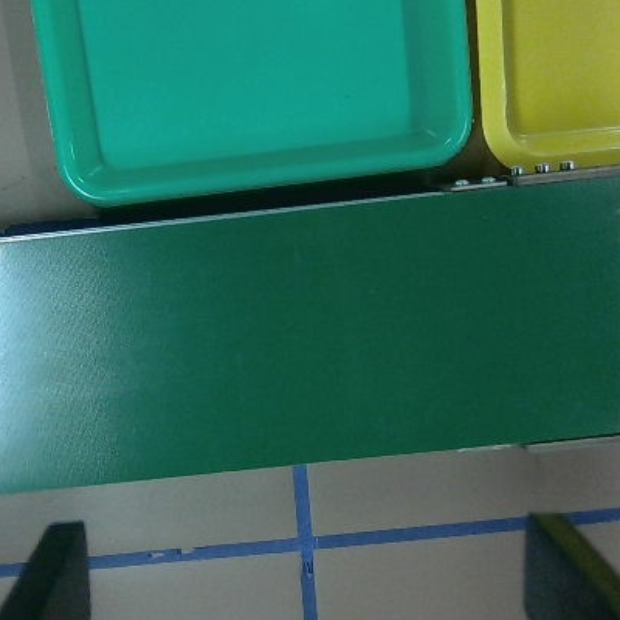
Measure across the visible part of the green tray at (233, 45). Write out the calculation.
Actual size ≈ 25.0 cm
Edge pixels: (41, 55), (463, 27)
Apparent size = √((463 - 41)² + (55 - 27)²) = 423 px
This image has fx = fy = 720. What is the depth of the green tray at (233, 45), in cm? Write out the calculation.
Depth = focal length · actual size / apparent size = 720 · 25.0 / 423 = 42.6 cm
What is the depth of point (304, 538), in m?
0.51
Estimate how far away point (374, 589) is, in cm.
51.4
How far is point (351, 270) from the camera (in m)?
0.40
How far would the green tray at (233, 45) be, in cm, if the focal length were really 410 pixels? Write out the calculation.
Depth = focal length · actual size / apparent size = 410 · 25.0 / 423 = 24.2 cm
